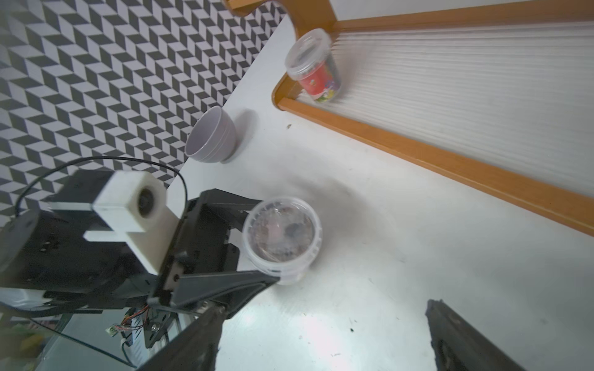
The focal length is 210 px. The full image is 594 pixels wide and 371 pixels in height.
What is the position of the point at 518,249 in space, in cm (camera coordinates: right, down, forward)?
(15.7, 4.0, 15.5)

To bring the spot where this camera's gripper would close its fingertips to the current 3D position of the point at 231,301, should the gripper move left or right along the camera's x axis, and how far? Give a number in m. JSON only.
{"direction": "left", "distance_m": 0.072}

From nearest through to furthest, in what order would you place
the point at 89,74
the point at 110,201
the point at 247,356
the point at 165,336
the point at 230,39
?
the point at 110,201 → the point at 247,356 → the point at 165,336 → the point at 89,74 → the point at 230,39

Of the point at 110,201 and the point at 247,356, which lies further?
the point at 247,356

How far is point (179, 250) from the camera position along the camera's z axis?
185mm

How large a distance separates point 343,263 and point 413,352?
0.285ft

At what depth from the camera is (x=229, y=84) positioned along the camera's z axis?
2.094 feet

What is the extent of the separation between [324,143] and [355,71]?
0.115 m

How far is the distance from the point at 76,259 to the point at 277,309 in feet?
0.622

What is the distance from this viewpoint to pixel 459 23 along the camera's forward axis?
0.813 ft

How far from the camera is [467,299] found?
159 millimetres

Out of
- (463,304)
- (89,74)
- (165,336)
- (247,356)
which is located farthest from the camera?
(89,74)

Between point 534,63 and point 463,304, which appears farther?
point 534,63

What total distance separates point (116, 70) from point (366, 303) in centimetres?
66.6

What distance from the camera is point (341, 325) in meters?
0.199

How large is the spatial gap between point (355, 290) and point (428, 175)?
0.130 metres

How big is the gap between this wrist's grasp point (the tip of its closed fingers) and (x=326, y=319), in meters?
0.132

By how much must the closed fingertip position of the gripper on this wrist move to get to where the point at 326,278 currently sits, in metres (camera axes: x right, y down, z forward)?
(0.018, 0.035, 0.128)

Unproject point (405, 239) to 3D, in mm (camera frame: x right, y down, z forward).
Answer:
(91, 41, 198)

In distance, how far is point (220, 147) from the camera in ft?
1.342

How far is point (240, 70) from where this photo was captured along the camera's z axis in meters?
0.642

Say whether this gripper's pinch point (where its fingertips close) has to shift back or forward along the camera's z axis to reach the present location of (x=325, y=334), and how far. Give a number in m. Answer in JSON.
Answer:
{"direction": "forward", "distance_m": 0.108}

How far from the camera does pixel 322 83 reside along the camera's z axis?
0.296 metres

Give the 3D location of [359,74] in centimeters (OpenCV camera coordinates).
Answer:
(7.5, -16.4, 30.7)

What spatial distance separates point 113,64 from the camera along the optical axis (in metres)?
0.465

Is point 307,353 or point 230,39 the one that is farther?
point 230,39

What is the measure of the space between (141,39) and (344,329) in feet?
2.237
